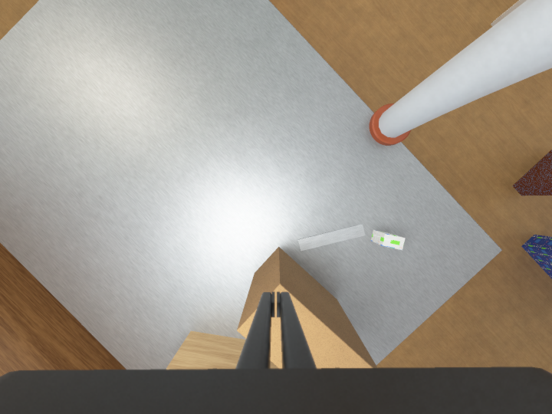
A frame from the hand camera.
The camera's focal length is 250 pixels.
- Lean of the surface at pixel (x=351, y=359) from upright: 90°
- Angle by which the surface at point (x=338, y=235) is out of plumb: 90°
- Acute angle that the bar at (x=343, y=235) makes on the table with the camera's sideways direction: 14°
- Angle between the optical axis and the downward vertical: 2°
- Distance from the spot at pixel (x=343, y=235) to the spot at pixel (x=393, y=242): 4.2 inches
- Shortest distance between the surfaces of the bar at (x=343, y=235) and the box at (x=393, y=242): 0.7 inches
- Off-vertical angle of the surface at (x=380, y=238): 2°
